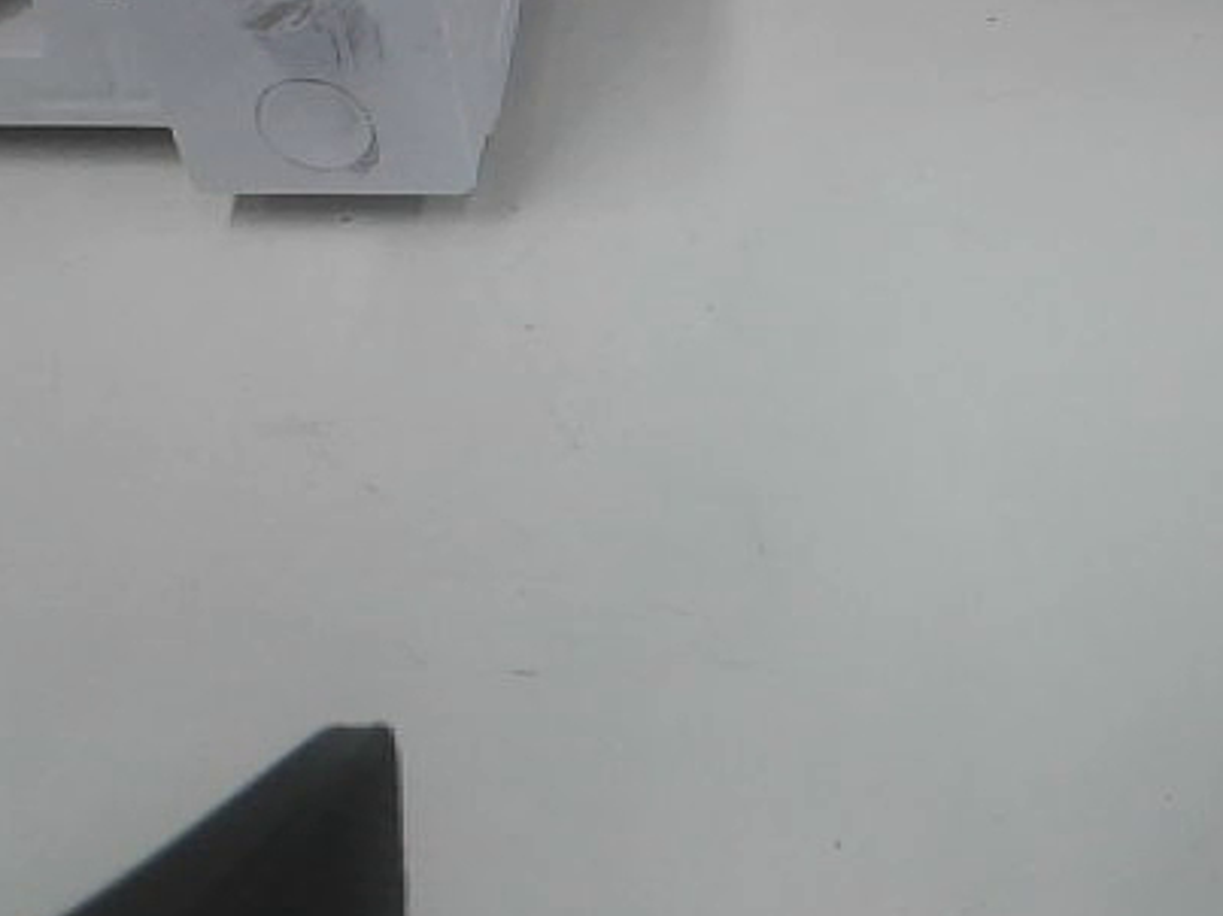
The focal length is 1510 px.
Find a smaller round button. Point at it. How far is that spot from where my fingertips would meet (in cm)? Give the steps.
Where the fingertips would meet: pixel (842, 829), depth ≈ 12.0 cm
Smaller round button: pixel (311, 122), depth ≈ 48.4 cm
Forward = object depth - fingertip depth = 48.4 - 12.0 = 36.4 cm
Right of the fingertips ≈ -16.8 cm
Down from the fingertips ≈ -13.1 cm
Straight-line distance = √(forward² + right² + down²) = √(36.4² + (-16.8)² + (-13.1)²) = 42.2 cm
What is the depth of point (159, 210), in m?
0.53
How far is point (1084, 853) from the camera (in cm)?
37.6
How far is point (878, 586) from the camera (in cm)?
42.7
